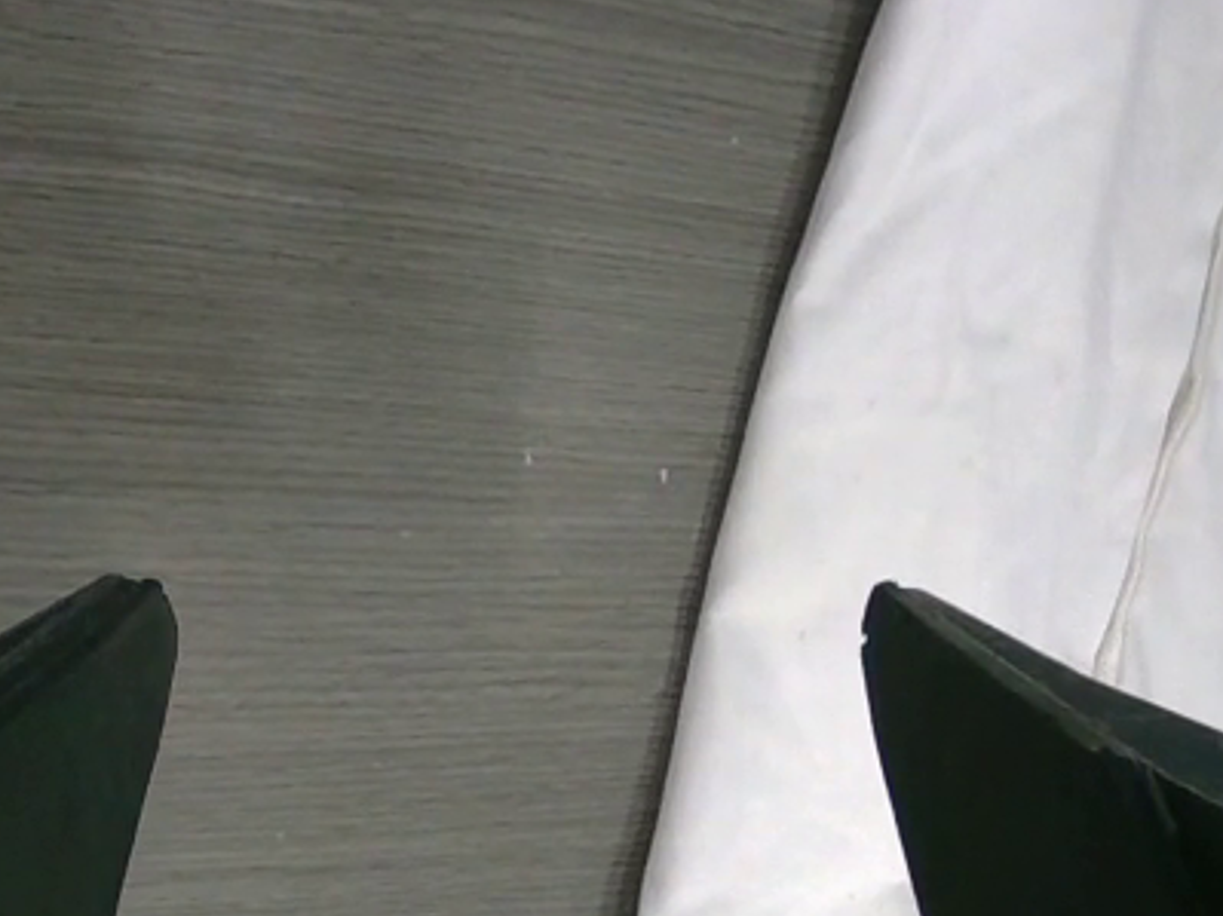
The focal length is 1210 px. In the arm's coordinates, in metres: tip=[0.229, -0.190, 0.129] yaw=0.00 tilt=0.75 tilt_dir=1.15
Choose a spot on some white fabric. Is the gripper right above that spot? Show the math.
White fabric: at (1147, 301)
Where the gripper would land: (326, 444)
Gap right in the picture ≈ 0.215 m
Gap up in the picture ≈ 0.025 m
Picture right, in the arm's axes = (cos(yaw), sin(yaw)) = (cos(0.00), sin(0.00)) = (1.000, 0.000)
Picture up, in the arm's axes = (-sin(yaw), cos(yaw)) = (0.000, 1.000)
Move = gap right × picture right + gap up × picture up = 0.215 × (1.000, 0.000) + 0.025 × (0.000, 1.000) = (0.215, 0.025) m
Goal = tip + move = (0.229, -0.190) + (0.215, 0.025) = (0.444, -0.165) m
Distance to move = √(0.215² + 0.025²) = 0.216 m
Lined up (within 0.02 m)? 0.216 ≥ 0.02, so no
